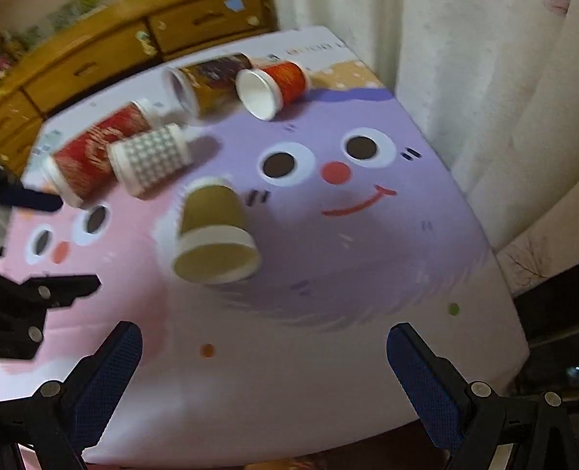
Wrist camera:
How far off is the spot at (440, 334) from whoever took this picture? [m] 0.250
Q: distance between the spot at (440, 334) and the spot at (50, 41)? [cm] 175.2
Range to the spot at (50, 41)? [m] 0.845
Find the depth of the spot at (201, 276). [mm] 260
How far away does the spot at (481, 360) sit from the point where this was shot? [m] 0.232
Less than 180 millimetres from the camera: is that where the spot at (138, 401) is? no
